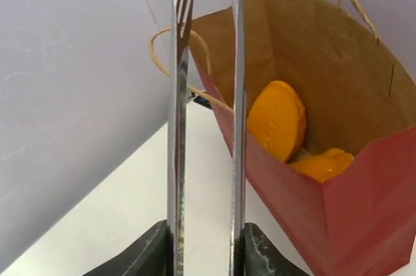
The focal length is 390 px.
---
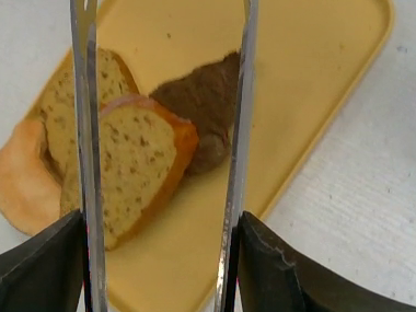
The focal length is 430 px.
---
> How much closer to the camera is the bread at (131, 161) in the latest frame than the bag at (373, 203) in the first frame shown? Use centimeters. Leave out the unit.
8.6
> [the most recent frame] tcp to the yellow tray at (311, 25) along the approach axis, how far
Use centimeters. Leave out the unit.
21.2
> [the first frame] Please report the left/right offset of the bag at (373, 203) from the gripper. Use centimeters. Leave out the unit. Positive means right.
14.5
